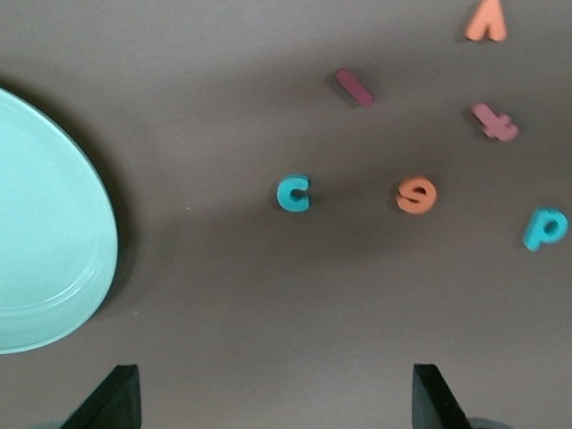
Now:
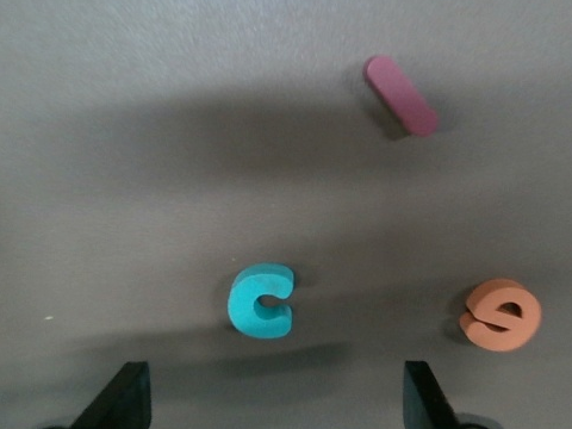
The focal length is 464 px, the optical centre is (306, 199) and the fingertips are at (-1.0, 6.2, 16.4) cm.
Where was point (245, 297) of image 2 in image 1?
[285, 190]
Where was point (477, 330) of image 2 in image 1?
[404, 203]
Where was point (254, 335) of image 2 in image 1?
[290, 209]
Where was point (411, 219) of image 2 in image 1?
[365, 147]
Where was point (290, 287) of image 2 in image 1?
[307, 185]
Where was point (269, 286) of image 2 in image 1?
[297, 184]
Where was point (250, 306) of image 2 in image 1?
[288, 195]
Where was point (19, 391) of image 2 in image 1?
[177, 245]
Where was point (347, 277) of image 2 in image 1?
[335, 178]
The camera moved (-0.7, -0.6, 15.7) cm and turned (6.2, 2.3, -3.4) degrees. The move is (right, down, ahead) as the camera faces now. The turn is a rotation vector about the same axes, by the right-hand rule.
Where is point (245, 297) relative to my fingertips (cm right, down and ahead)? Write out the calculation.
Same point in image 1: (285, 190)
Lens distortion: small
Corrected for the turn = (285, 190) rotated by (-6.2, -2.3, 3.4) degrees = (265, 239)
Disparity in y = 239 - 297 = -58 px
Pixels from centre = 239 - 199 = 40 px
Depth = (focal length * move down - pixels from centre * move ahead) / disparity = (464 * (-0.6) - 40 * 15.7) / (-58) = (-278.4 - 628) / (-58) = -906.4 / (-58) = 15.6 cm
Right of the camera = (x - centre x) * depth / focal length = (245 - 306) * 15.6 / 464 = -2.1 cm
Down from the camera = (y - centre y) * depth / focal length = (297 - 199) * 15.6 / 464 = 3.3 cm
From the fingertips = (right, down, depth) - fingertips = (-2.1, 3.3, 15.6) - (-1.0, 6.2, 16.4) = (-1.1, -2.9, -0.8) cm
Between the fingers? no
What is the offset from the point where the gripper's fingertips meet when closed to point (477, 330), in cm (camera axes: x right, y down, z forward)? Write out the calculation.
Same point in image 1: (404, 203)
Lens distortion: small
Corrected for the turn = (404, 203) rotated by (-6.2, -2.3, 3.4) degrees = (383, 258)
Disparity in x = 383 - 477 = -94 px
Pixels from centre = 383 - 306 = 77 px
Depth = (focal length * move right - pixels from centre * move ahead) / disparity = (464 * (-0.7) - 77 * 15.7) / (-94) = (-324.8 - 1208.9) / (-94) = -1533.7 / (-94) = 16.3 cm
Right of the camera = (x - centre x) * depth / focal length = (477 - 306) * 16.3 / 464 = 6.0 cm
Down from the camera = (y - centre y) * depth / focal length = (330 - 199) * 16.3 / 464 = 4.6 cm
From the fingertips = (right, down, depth) - fingertips = (6.0, 4.6, 16.3) - (-1.0, 6.2, 16.4) = (7.0, -1.6, -0.1) cm
Between the fingers? no
